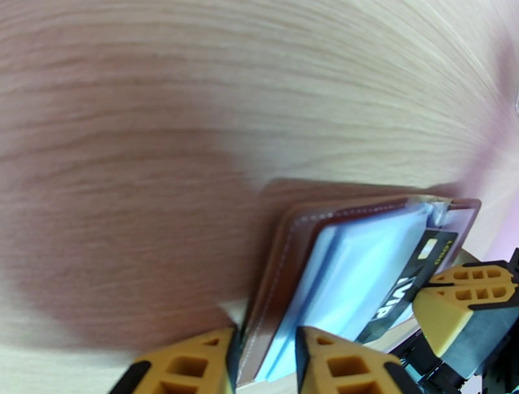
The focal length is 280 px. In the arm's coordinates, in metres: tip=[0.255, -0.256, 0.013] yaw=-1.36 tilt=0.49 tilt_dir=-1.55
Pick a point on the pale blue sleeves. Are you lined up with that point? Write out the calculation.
Pale blue sleeves: at (351, 266)
Spot straight below the gripper: (268, 336)
Gap right in the image ≈ 0.027 m
Gap up in the image ≈ 0.027 m
Image right, in the arm's axes = (cos(yaw), sin(yaw)) = (cos(-1.36), sin(-1.36)) = (0.209, -0.978)
Image up, in the arm's axes = (-sin(yaw), cos(yaw)) = (0.978, 0.209)
Move = gap right * image right + gap up * image up = 0.027 * (0.209, -0.978) + 0.027 * (0.978, 0.209) = (0.032, -0.021) m
Target = tip + move = (0.255, -0.256) + (0.032, -0.021) = (0.287, -0.277) m
Distance to move = sqrt(0.032^2 + (-0.021)^2) = 0.038 m
Lined up (within 0.02 m)? 0.038 >= 0.02, so no
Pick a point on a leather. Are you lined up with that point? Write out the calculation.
Leather: at (279, 258)
Spot straight below the gripper: (268, 336)
Gap right in the image ≈ 0.002 m
Gap up in the image ≈ 0.038 m
Image right, in the arm's axes = (cos(yaw), sin(yaw)) = (cos(-1.36), sin(-1.36)) = (0.209, -0.978)
Image up, in the arm's axes = (-sin(yaw), cos(yaw)) = (0.978, 0.209)
Move = gap right * image right + gap up * image up = 0.002 * (0.209, -0.978) + 0.038 * (0.978, 0.209) = (0.038, 0.006) m
Target = tip + move = (0.255, -0.256) + (0.038, 0.006) = (0.293, -0.250) m
Distance to move = sqrt(0.038^2 + 0.006^2) = 0.038 m
Lined up (within 0.02 m)? 0.038 >= 0.02, so no
